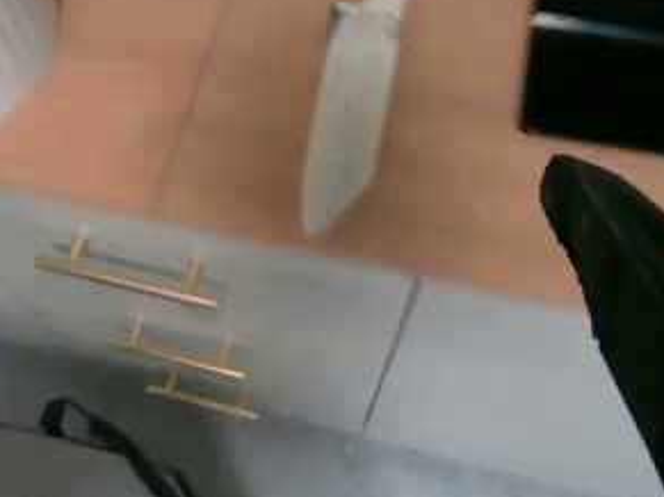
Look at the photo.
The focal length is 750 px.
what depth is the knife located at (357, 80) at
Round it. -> 41 centimetres from the camera.
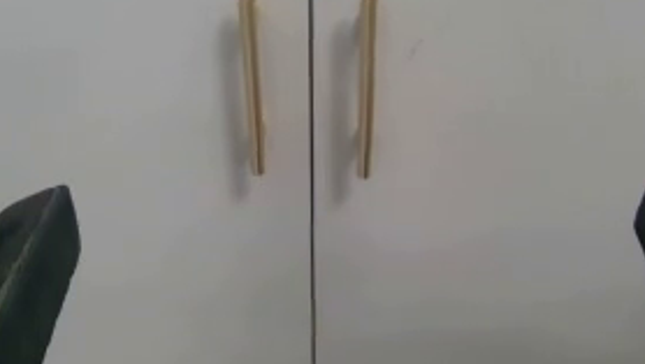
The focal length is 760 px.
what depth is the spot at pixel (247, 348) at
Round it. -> 74 centimetres from the camera.
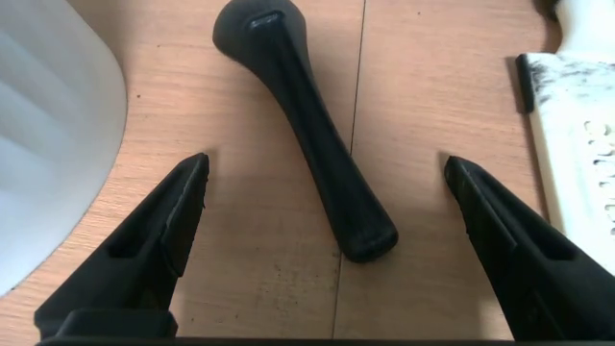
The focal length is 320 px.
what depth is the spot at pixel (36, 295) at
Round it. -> 12 centimetres from the camera.
